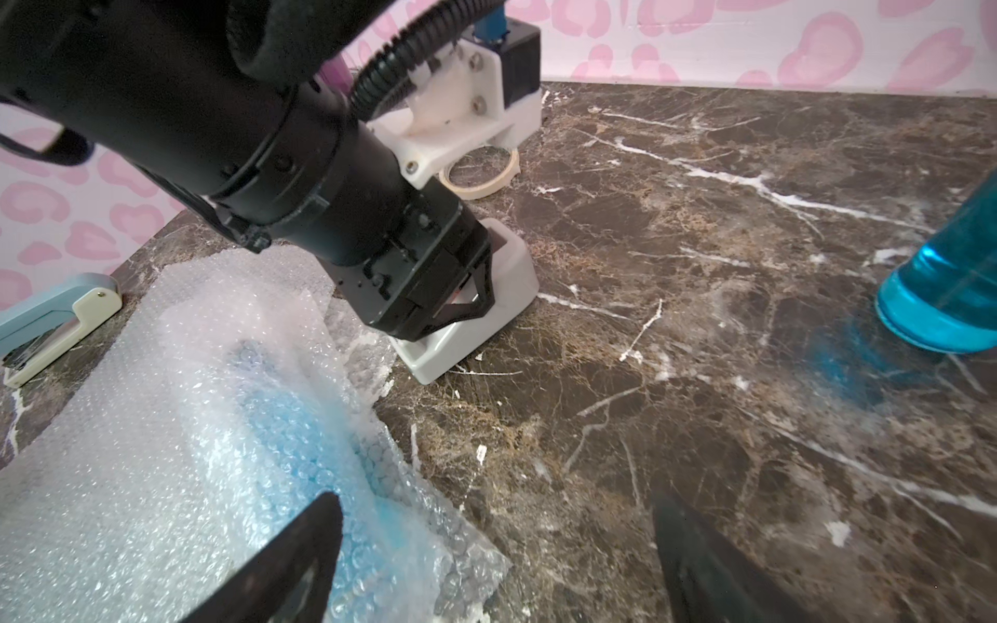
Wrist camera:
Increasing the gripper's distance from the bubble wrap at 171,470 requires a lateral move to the right.
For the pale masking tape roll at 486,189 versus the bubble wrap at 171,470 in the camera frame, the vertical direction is up.
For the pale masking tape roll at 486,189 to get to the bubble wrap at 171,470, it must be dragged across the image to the left.
